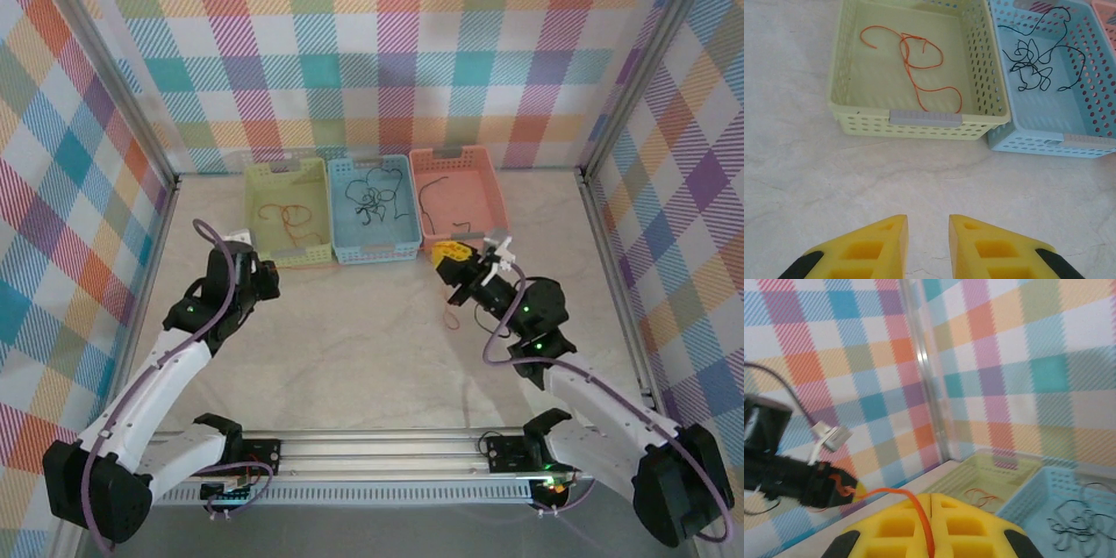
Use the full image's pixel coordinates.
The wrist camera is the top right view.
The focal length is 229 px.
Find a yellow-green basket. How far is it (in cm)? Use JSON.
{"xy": [918, 119], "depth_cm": 24.0}
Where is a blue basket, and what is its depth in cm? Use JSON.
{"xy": [1046, 137], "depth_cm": 26.5}
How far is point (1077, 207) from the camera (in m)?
0.332
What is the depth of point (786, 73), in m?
0.321
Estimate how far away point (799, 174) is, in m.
0.271
